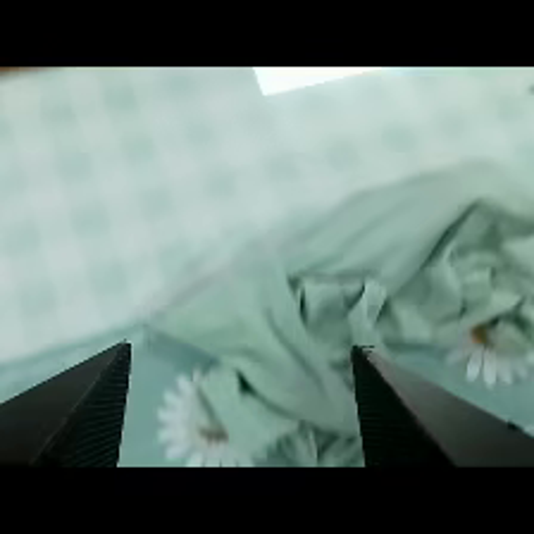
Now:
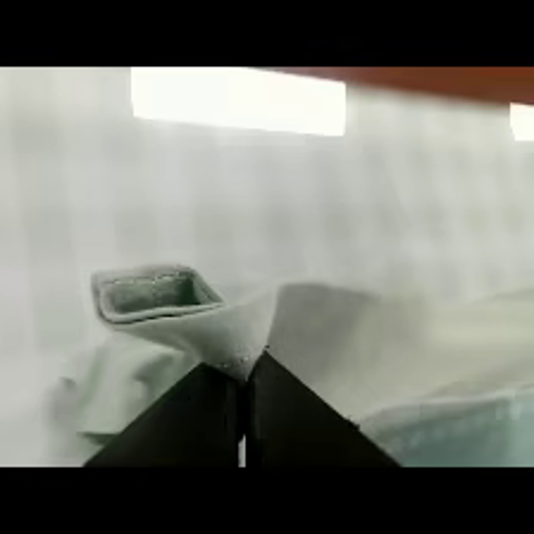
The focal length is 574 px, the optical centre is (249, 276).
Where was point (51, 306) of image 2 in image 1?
[155, 178]
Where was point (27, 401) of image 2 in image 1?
[153, 244]
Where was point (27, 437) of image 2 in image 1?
[158, 267]
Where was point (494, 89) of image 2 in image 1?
out of view
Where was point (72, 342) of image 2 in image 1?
[175, 199]
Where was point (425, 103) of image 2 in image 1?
out of view
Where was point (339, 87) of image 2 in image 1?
out of view
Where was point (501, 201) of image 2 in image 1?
out of view
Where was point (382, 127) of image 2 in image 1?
out of view
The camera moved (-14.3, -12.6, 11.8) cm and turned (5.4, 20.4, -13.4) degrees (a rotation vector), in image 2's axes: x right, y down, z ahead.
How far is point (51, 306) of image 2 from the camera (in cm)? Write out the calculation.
In image 1: (155, 178)
Lens distortion: small
With the camera's turn undone = (155, 178) rotated by (-5.4, -20.4, 13.4) degrees = (-50, 177)
Shift in y = 177 - 306 = -129 px
Pixels from centre = 177 - 276 = -99 px
Depth = (focal length · move down - pixels from centre · move ahead) / shift = (574 · (-12.6) - (-99) · 11.8) / (-129) = (-7232.4 - (-1168.2)) / (-129) = -6064.2 / (-129) = 47.0 cm
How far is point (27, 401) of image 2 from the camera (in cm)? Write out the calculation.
In image 1: (153, 244)
Lens distortion: small
With the camera's turn undone = (153, 244) rotated by (-5.4, -20.4, 13.4) degrees = (-73, 247)
Shift in y = 247 - 401 = -154 px
Pixels from centre = 247 - 276 = -29 px
Depth = (focal length · move down - pixels from centre · move ahead) / shift = (574 · (-12.6) - (-29) · 11.8) / (-154) = (-7232.4 - (-342.2)) / (-154) = -6890.2 / (-154) = 44.7 cm
